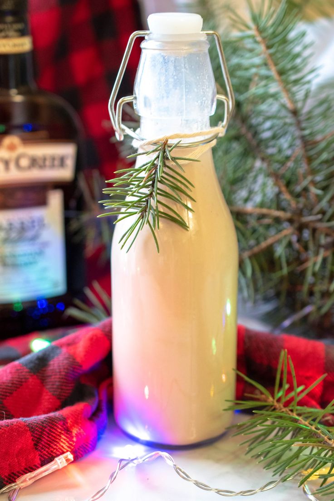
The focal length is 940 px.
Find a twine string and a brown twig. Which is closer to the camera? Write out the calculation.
Twine string: pixel (183, 136), depth ≈ 43.1 cm
Brown twig: pixel (290, 107), depth ≈ 55.3 cm
Compare the depths: 43.1 < 55.3
Answer: twine string
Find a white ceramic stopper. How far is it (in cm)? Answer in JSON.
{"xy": [174, 23], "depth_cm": 42.5}
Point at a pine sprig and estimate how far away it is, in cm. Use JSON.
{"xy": [149, 193], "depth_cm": 42.4}
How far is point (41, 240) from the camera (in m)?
0.63
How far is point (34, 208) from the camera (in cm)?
62.6
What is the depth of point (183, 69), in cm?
43.5
